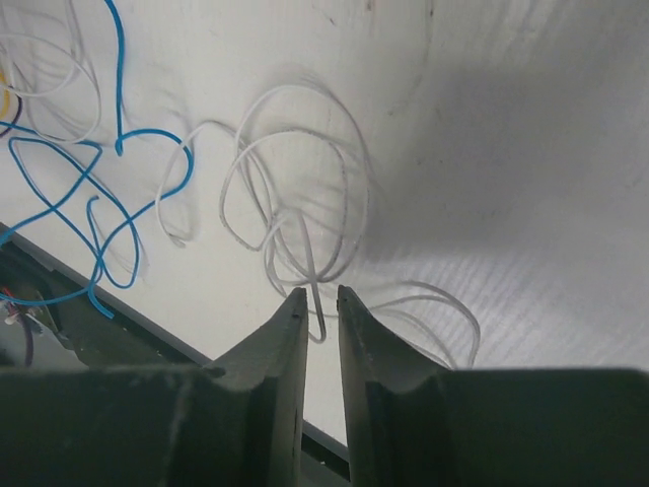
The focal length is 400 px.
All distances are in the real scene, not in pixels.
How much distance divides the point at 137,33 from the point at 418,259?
14.0cm

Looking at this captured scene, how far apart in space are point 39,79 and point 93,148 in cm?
4.2

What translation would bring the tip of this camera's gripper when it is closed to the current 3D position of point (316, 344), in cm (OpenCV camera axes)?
(-0.3, 3.2, 5.5)

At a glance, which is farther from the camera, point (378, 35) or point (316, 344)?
point (316, 344)

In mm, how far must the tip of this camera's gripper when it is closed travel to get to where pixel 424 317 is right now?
43

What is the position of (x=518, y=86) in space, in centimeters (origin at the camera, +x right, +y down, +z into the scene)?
(5.0, -4.2, 10.1)

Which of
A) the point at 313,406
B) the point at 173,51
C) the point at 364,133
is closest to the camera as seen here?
the point at 364,133

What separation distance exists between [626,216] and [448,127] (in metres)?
0.053

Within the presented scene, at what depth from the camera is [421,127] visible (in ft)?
0.390

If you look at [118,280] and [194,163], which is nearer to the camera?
[194,163]

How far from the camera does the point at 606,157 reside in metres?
0.099

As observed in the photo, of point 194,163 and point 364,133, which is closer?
point 364,133

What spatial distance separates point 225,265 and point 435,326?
11.0 centimetres

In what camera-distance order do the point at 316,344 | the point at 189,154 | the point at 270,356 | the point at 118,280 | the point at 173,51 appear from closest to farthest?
the point at 270,356 → the point at 173,51 → the point at 189,154 → the point at 316,344 → the point at 118,280

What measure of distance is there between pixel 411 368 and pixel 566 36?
0.275 feet

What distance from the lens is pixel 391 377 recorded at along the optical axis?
69 mm

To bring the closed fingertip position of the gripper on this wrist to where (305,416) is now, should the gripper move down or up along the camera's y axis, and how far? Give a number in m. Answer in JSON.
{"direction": "down", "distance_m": 0.090}

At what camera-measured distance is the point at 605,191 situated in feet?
0.339

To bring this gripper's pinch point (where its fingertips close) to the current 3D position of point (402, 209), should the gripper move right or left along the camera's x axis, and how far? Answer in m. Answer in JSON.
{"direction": "right", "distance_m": 0.028}

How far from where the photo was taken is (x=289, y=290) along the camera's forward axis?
19.2cm

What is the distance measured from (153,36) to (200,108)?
0.101ft

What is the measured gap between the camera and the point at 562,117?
0.326ft

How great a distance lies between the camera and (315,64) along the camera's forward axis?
12.5 centimetres

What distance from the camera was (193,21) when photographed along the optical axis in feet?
0.455

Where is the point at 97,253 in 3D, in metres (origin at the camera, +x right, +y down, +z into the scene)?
(-0.160, 0.003, 0.275)

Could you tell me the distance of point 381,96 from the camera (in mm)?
120

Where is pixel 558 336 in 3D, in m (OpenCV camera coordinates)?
(0.079, 0.030, 0.133)
